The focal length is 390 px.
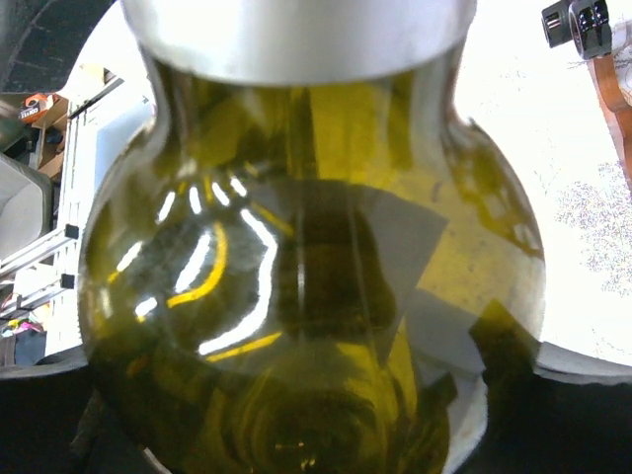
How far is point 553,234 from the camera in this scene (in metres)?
0.38

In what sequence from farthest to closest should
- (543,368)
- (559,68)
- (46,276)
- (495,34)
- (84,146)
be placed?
(84,146)
(46,276)
(495,34)
(559,68)
(543,368)

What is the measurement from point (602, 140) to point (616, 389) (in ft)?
1.42

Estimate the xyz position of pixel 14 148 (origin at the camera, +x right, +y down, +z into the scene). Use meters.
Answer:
(-1.896, -0.574, 2.371)

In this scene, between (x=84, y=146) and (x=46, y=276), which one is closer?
(x=46, y=276)

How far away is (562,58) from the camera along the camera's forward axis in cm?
41.8

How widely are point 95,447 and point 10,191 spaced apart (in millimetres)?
2202

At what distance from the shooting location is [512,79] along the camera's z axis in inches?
17.29

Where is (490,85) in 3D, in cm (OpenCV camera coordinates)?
(20.0, -18.3, 45.0)

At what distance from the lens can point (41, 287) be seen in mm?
763

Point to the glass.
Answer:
(295,296)

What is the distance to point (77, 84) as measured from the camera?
35.01 inches

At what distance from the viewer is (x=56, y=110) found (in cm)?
223.2

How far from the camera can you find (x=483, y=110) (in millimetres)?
446

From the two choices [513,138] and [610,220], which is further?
[513,138]

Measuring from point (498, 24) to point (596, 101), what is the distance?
0.16 meters

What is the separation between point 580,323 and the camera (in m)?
0.35

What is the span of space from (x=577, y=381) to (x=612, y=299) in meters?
0.38
